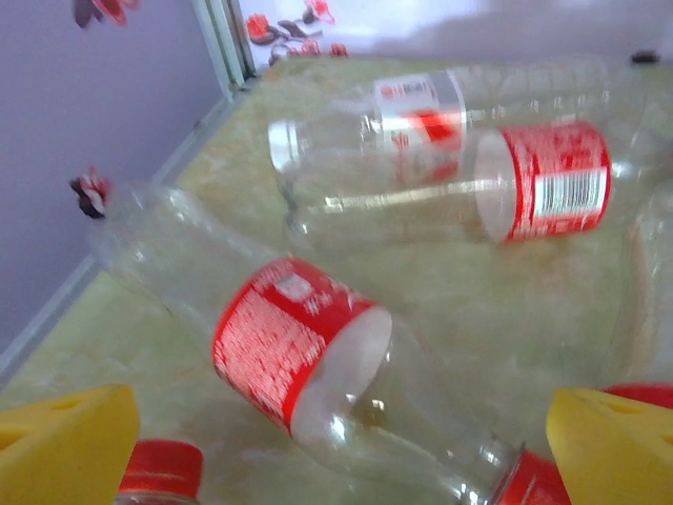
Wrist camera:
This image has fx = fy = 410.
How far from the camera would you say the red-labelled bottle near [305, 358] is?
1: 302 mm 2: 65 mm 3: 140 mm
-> 3: 140 mm
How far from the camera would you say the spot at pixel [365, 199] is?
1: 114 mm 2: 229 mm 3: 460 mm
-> 2: 229 mm
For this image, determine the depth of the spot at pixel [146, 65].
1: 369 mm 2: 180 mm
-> 1: 369 mm
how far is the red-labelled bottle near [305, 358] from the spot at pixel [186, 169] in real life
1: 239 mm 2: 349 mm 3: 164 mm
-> 1: 239 mm
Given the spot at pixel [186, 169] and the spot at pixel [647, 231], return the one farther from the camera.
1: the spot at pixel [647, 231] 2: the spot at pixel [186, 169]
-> 2: the spot at pixel [186, 169]
